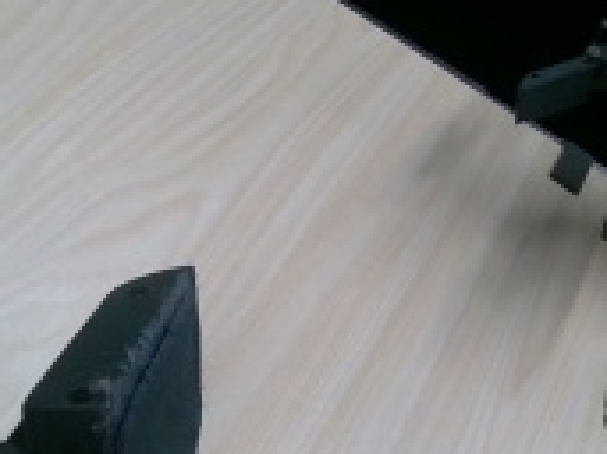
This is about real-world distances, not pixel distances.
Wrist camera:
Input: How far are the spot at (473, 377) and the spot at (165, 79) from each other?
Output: about 21.6 centimetres
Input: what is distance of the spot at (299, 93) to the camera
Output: about 43.6 centimetres
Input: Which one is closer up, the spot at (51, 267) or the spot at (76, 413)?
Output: the spot at (76, 413)
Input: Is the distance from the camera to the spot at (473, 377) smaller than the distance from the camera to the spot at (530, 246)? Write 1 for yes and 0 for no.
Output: 1
